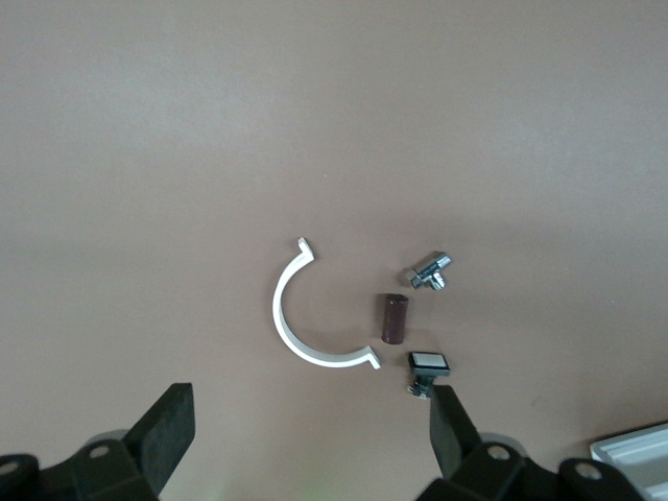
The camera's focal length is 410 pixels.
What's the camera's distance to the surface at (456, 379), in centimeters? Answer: approximately 57.0 centimeters
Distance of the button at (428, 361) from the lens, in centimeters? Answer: approximately 53.9 centimeters
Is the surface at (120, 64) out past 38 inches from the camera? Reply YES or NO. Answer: NO
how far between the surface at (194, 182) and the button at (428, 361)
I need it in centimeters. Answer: approximately 38.0 centimeters
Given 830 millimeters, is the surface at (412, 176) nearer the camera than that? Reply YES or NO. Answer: YES
